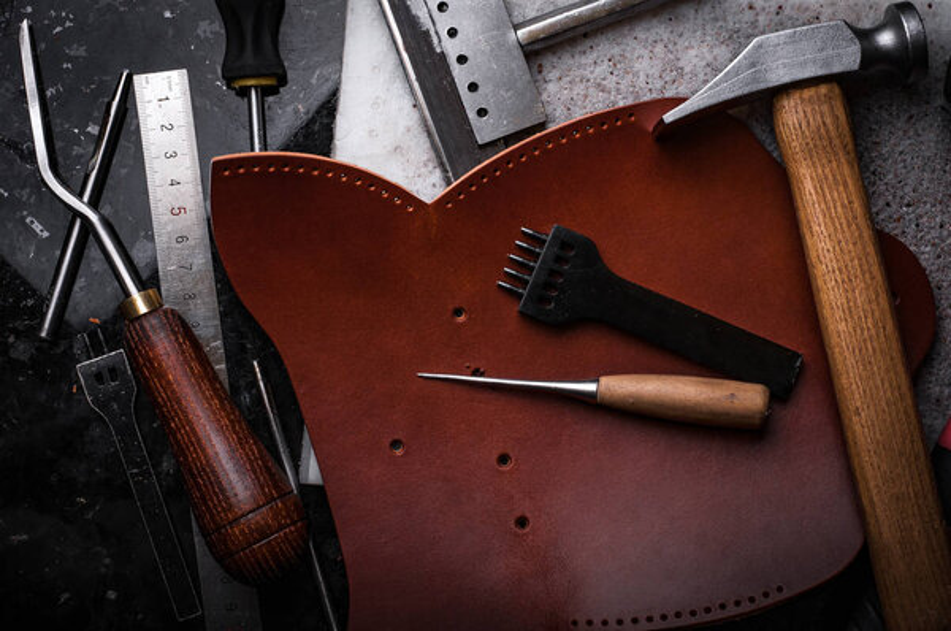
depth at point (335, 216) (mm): 348
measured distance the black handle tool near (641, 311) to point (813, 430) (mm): 75
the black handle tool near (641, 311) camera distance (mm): 348
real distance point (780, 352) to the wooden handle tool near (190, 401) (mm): 208
